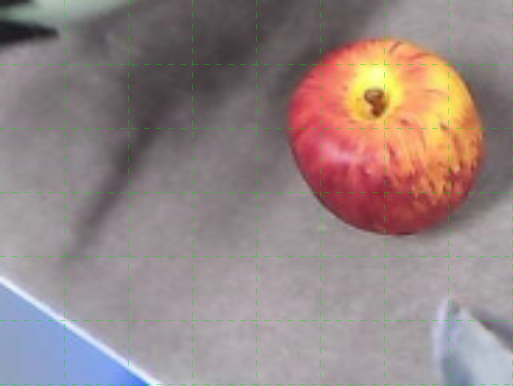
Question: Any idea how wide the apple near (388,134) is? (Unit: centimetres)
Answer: 6.9 cm

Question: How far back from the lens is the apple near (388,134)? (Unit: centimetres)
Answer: 30.9 cm

